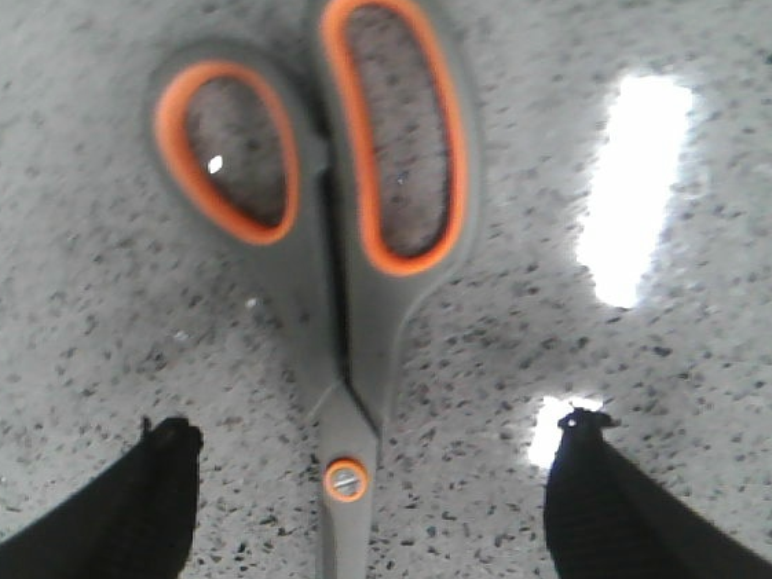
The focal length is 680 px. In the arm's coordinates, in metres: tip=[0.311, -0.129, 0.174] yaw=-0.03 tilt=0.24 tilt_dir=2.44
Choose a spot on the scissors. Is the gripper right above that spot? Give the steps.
Scissors: pixel (343, 292)
Where the gripper would land: (408, 375)
Offset right in the image: about -0.017 m
Offset up in the image: about 0.019 m
Image right, in the arm's axes = (cos(yaw), sin(yaw)) = (cos(-0.03), sin(-0.03)) = (1.000, -0.030)
Image up, in the arm's axes = (-sin(yaw), cos(yaw)) = (0.030, 1.000)
Move = offset right * image right + offset up * image up = -0.017 * (1.000, -0.030) + 0.019 * (0.030, 1.000) = (-0.016, 0.020) m
Target = tip + move = (0.311, -0.129) + (-0.016, 0.020) = (0.295, -0.109) m
Distance to move = sqrt((-0.016)^2 + 0.020^2) = 0.026 m
Lined up (within 0.02 m)? 0.026 >= 0.02, so no
